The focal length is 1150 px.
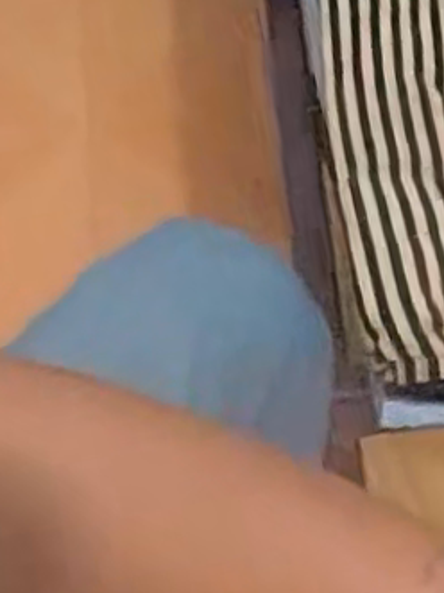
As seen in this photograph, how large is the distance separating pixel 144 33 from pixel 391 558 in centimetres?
96.8

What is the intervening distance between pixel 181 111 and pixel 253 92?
0.253ft

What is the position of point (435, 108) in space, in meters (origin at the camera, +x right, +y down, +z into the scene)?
(0.107, -0.093, 0.576)

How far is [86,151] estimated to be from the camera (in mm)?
1180

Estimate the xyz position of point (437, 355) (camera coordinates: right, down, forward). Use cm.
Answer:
(9.3, 2.5, 49.0)

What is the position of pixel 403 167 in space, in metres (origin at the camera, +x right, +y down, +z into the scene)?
(0.088, -0.062, 0.556)

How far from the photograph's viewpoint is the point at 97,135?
1193mm

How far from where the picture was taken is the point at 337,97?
59.7cm

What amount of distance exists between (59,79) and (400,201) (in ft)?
2.482

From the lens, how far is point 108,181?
1173mm

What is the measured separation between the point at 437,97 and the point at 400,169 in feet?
0.162

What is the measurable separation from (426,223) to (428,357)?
0.079 m

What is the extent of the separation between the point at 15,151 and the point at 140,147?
13.1 cm

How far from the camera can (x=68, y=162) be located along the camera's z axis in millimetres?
1185

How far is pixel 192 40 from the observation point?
1.203 meters

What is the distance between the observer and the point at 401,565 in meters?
0.353

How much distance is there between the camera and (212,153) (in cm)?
115.3

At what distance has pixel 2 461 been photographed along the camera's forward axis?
0.330m
